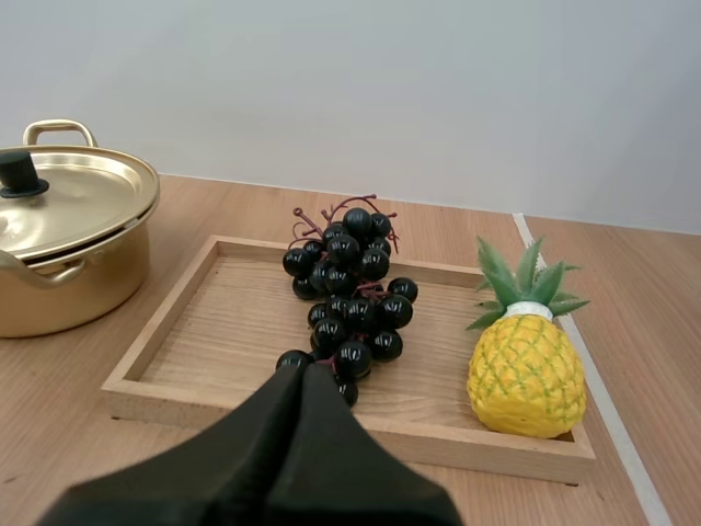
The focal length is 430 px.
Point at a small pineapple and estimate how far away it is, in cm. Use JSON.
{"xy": [527, 373], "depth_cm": 20.8}
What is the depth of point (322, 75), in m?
0.413
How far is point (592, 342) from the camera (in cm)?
31.9
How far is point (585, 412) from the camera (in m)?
0.266
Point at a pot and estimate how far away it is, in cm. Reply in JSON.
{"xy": [77, 203], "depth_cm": 28.3}
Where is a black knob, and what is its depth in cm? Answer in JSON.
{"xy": [20, 180], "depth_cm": 27.2}
